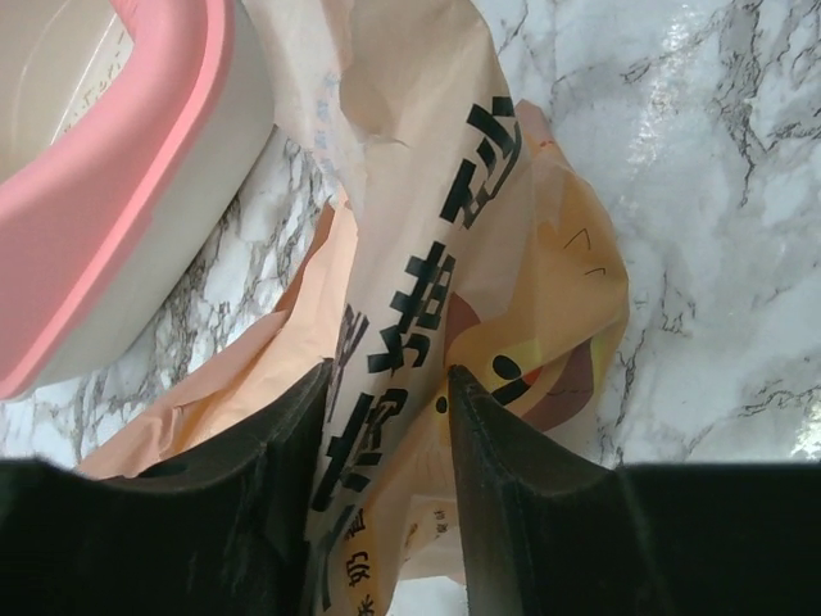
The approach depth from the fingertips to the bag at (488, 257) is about 13 mm.
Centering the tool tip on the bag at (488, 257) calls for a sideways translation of 25 mm right.
